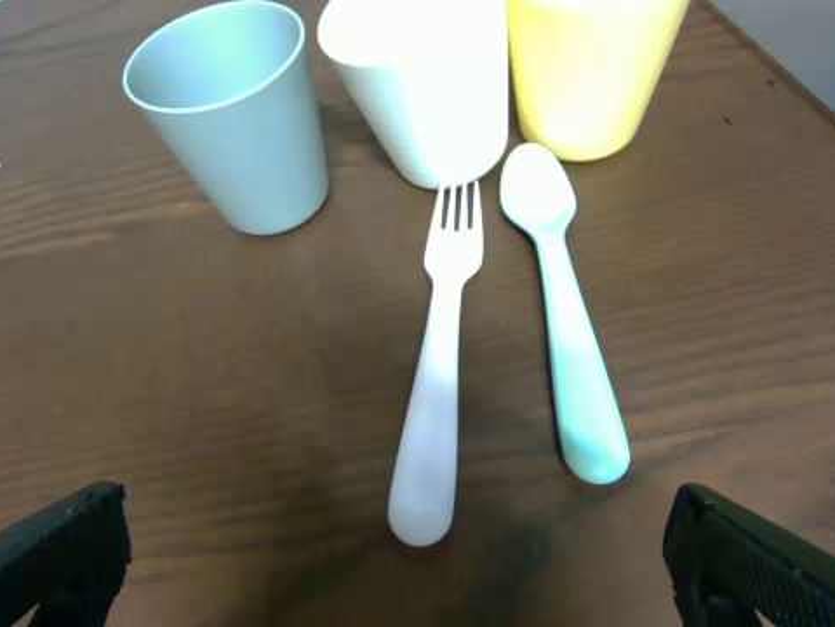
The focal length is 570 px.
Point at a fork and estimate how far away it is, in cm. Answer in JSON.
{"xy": [425, 476], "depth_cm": 19.2}
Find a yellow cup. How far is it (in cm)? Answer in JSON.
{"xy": [587, 44], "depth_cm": 21.7}
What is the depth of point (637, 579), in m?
0.173
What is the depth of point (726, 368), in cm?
20.7
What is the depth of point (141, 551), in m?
0.202
